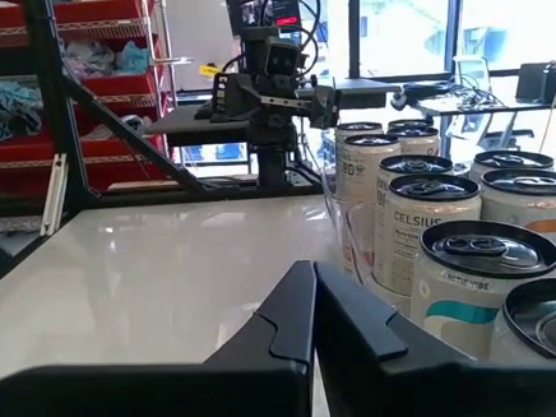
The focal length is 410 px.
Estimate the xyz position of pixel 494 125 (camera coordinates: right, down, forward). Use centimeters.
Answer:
(175.0, -67.2, 331.6)

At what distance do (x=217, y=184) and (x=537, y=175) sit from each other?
622 millimetres

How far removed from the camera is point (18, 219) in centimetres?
73.8

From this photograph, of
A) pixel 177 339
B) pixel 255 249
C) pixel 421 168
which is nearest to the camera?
pixel 421 168

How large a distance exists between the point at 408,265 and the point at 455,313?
0.091 metres

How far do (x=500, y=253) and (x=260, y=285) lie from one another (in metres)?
0.316

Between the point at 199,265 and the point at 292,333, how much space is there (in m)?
0.462

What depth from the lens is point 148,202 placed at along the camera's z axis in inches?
30.76

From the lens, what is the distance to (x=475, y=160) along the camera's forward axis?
0.316 metres

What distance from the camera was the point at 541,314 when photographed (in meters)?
0.137

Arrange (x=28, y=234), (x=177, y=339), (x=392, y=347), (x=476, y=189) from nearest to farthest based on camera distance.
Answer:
(x=392, y=347) < (x=476, y=189) < (x=177, y=339) < (x=28, y=234)

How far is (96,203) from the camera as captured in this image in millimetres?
789

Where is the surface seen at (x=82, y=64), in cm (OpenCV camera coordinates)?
(-142.1, -104.6, 297.0)

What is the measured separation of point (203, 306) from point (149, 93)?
288.3 centimetres

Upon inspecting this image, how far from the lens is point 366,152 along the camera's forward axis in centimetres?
40.4

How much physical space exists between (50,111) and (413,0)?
3544mm

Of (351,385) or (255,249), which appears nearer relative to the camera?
(351,385)

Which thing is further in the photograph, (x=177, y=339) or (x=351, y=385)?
(x=177, y=339)

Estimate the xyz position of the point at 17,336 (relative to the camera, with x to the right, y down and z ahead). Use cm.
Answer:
(-25.2, 12.3, 39.6)

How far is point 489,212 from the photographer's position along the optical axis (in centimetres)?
25.6

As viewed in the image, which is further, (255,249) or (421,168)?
(255,249)

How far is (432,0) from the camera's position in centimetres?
344.4

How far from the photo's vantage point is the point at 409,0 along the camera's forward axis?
347.3 cm
